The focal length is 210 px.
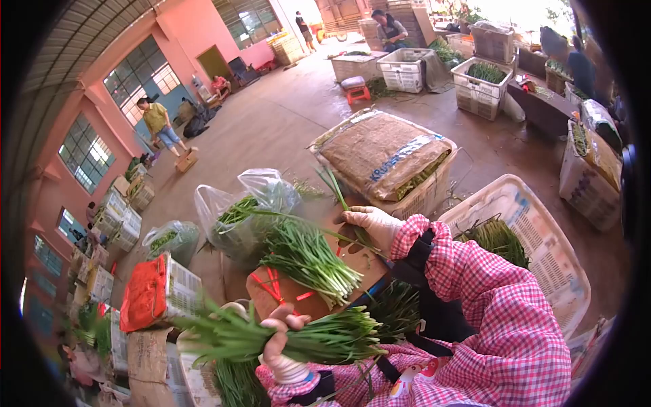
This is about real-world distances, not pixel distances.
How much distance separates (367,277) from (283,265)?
0.332 meters

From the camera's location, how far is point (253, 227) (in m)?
0.958

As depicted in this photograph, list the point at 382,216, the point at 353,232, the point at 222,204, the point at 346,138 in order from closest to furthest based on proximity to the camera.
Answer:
the point at 382,216 → the point at 353,232 → the point at 346,138 → the point at 222,204

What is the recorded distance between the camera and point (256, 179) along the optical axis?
40.70 inches

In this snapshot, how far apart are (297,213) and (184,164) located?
2688 millimetres

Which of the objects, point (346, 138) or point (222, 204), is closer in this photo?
point (346, 138)

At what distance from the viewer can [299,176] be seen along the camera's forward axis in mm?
1626

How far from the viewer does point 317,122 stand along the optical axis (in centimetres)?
207.0

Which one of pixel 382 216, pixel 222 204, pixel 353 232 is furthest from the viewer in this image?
pixel 222 204

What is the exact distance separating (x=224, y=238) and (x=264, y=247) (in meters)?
0.233

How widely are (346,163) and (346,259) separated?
1.323 ft

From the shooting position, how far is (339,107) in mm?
2186

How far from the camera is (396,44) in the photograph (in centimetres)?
217.9

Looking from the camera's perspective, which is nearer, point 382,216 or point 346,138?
point 382,216

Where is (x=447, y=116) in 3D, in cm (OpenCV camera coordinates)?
(111.0, -71.2, 145.4)

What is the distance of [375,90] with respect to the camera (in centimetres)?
204.8

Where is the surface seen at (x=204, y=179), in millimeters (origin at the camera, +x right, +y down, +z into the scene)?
(-1454, -244, 2371)

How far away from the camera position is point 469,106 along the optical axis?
1.321 meters

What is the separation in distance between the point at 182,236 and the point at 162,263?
37.9 centimetres

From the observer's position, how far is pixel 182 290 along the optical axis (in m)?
1.021

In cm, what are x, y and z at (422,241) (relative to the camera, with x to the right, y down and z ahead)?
(18.1, 7.4, 32.5)

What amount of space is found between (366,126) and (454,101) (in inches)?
56.46
